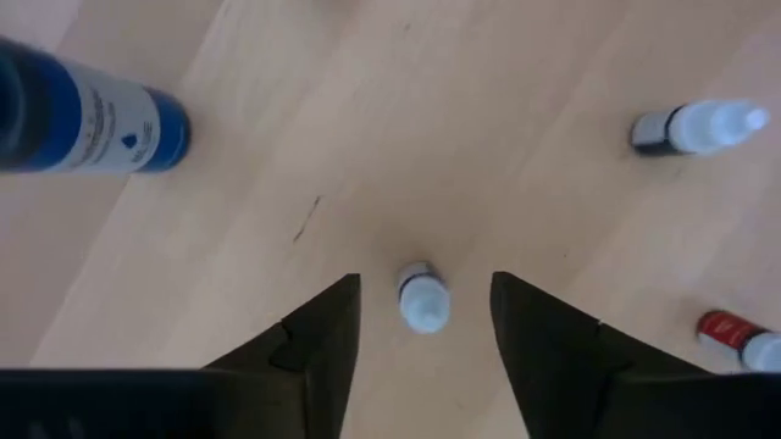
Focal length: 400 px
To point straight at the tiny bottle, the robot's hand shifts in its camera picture down.
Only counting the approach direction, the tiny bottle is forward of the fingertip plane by 2.2 cm.
